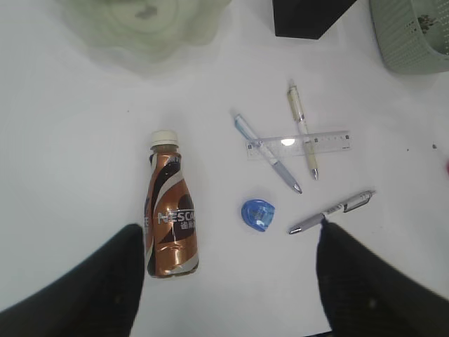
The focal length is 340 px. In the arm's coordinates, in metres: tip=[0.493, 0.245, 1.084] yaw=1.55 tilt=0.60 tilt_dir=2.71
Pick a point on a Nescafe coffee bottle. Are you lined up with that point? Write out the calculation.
Nescafe coffee bottle: pixel (171, 210)
Spot straight below the gripper: (162, 226)
Gap right in the image: about 0.009 m
Gap up in the image: about 0.018 m
Image right, in the arm's axes = (cos(yaw), sin(yaw)) = (cos(1.55), sin(1.55)) = (0.021, 1.000)
Image up, in the arm's axes = (-sin(yaw), cos(yaw)) = (-1.000, 0.021)
Move = gap right * image right + gap up * image up = 0.009 * (0.021, 1.000) + 0.018 * (-1.000, 0.021) = (-0.018, 0.009) m
Goal = tip + move = (0.493, 0.245) + (-0.018, 0.009) = (0.475, 0.254) m
Distance to move = sqrt((-0.018)^2 + 0.009^2) = 0.02012 m
Lined up (within 0.02 m)? 0.02012 >= 0.02, so no
